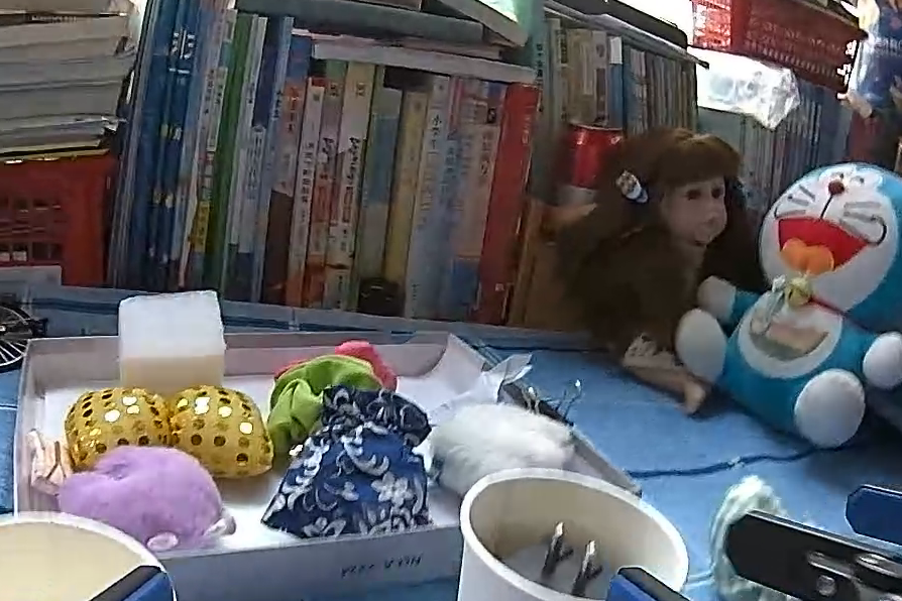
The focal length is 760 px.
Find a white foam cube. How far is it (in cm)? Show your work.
Location: (171, 340)
Endpoints: (118, 349), (224, 340)
Apparent span = sqrt((224 - 118)**2 + (349 - 340)**2) = 106 px
Physical span ~ 6.0 cm
Depth = focal length * physical span / apparent span = 760 * 6.0 / 106 = 43.0 cm
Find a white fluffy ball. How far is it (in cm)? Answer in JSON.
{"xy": [495, 437], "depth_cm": 38.3}
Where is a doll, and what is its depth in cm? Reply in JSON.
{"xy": [662, 243], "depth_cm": 61.7}
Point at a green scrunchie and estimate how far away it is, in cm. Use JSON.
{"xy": [303, 397], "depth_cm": 39.4}
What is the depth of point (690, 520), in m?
0.417
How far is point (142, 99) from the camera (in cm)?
52.3
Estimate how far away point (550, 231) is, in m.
0.673
